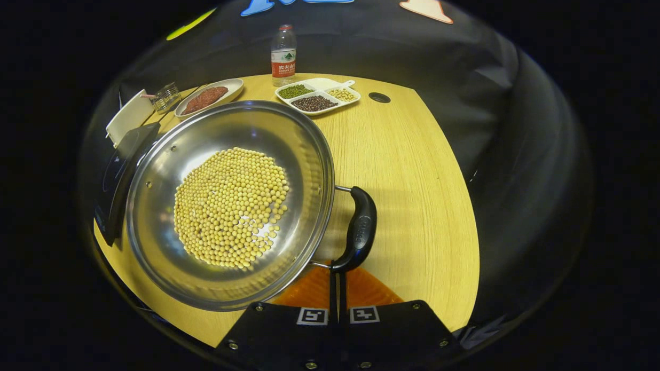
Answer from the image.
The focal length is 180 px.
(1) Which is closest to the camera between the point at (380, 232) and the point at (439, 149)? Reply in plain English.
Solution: The point at (380, 232) is closer to the camera.
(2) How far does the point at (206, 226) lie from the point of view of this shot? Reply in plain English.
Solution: The camera is 6.4 inches from the point at (206, 226).
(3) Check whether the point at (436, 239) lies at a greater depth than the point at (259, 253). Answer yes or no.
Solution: yes
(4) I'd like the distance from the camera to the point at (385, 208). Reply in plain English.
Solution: 7.9 inches, roughly.
